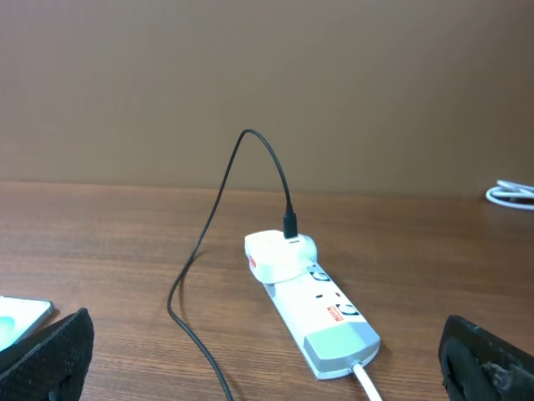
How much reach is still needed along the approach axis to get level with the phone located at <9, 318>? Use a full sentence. Only counting the approach direction, the phone located at <9, 318> is forward of the fingertip plane by 195 mm.
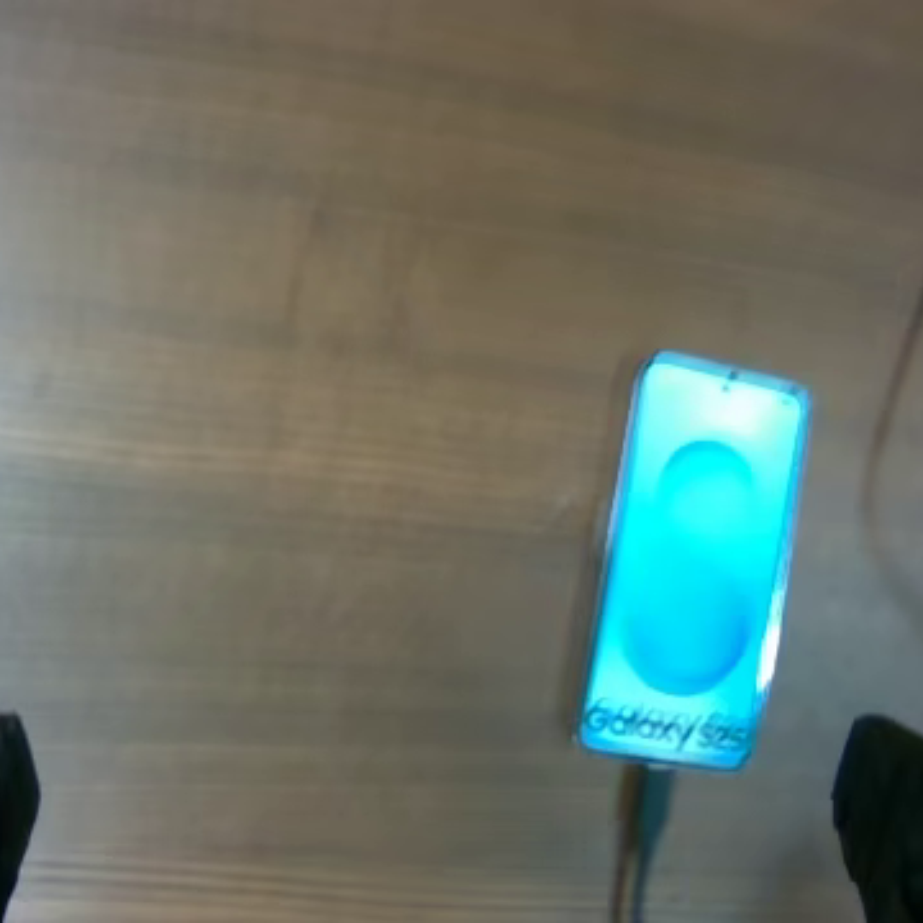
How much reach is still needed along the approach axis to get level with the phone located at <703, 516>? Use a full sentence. Only counting the approach direction, the phone located at <703, 516> is forward of the fingertip plane by 198 mm.
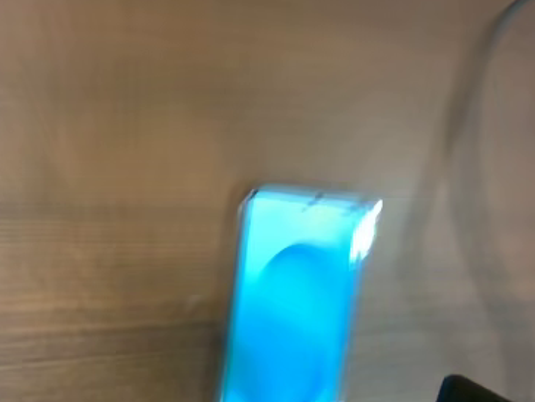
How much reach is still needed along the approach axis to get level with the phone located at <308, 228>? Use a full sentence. Only counting the approach direction, the phone located at <308, 228> is forward of the fingertip plane by 152 mm.
